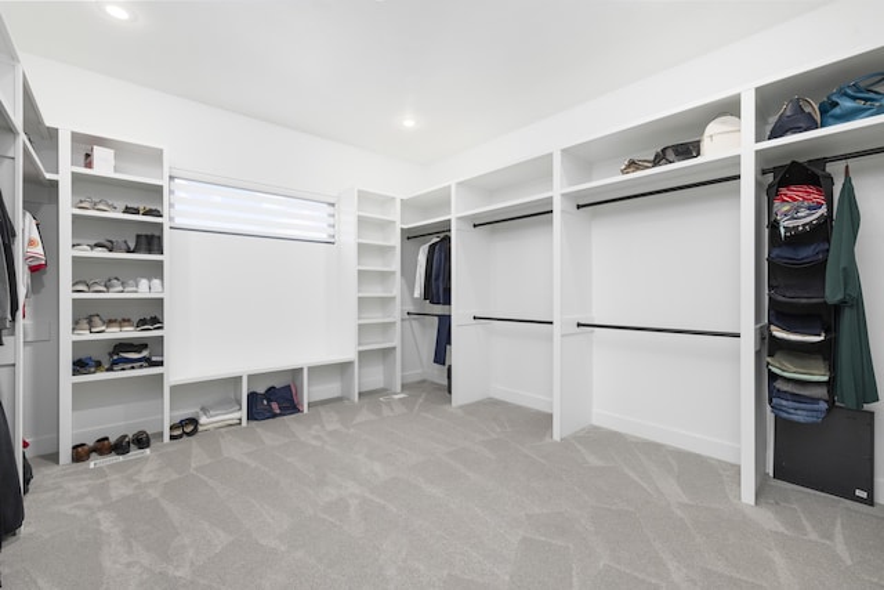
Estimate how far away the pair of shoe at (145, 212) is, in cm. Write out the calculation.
Opposite edges: (122, 208), (162, 213)
True span parallel to the image plane ≈ 30.6 cm
Span in the image = √((162 - 122)² + (213 - 208)²) = 40 px
Focal length ≈ 390 px
Depth = focal length × true span / span in the image = 390 × 30.6 / 40 = 298.4 cm
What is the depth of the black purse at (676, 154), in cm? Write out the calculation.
Opposite edges: (652, 158), (700, 147)
True span parallel to the image plane ≈ 31.8 cm
Span in the image = √((700 - 652)² + (158 - 147)²) = 49 px
Depth = focal length × true span / span in the image = 390 × 31.8 / 49 = 253.1 cm
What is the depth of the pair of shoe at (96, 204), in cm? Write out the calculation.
Opposite edges: (75, 202), (117, 207)
True span parallel to the image plane ≈ 30.5 cm
Span in the image = √((117 - 75)² + (207 - 202)²) = 42 px
Depth = focal length × true span / span in the image = 390 × 30.5 / 42 = 283.2 cm
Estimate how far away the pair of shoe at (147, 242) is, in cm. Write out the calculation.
Opposite edges: (131, 249), (163, 249)
True span parallel to the image plane ≈ 23.7 cm
Span in the image = 163 - 131 = 32 px
Depth = focal length × true span / span in the image = 390 × 23.7 / 32 = 288.8 cm
